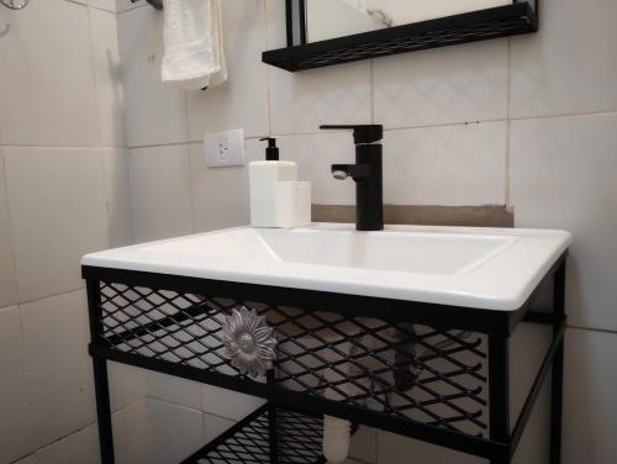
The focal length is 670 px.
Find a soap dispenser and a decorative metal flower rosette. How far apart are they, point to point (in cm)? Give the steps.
Soap dispenser: pixel (278, 191), depth ~ 124.6 cm
Decorative metal flower rosette: pixel (248, 342), depth ~ 91.2 cm
Gap across the image ~ 22.6 cm
Depth gap = 124.6 - 91.2 = 33.4 cm
Distance = sqrt(gap across the image**2 + depth gap**2) = sqrt(22.6**2 + 33.4**2) = 40.3 cm
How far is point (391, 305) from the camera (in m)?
0.78
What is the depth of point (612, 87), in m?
1.05
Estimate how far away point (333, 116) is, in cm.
132.1
